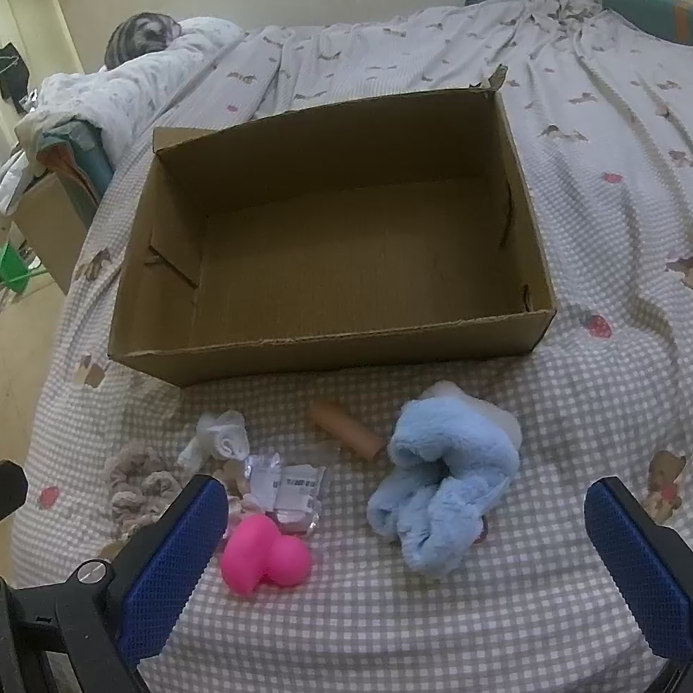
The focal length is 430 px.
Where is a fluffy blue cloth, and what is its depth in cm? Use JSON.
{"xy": [447, 487], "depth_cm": 20.2}
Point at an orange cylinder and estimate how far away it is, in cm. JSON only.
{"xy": [345, 434], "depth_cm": 25.7}
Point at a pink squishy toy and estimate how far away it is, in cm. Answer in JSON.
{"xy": [264, 557], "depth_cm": 20.6}
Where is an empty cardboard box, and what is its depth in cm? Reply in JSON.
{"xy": [335, 357], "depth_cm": 26.3}
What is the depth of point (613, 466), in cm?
22.7
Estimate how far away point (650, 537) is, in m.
0.07
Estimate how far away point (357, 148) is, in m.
0.32
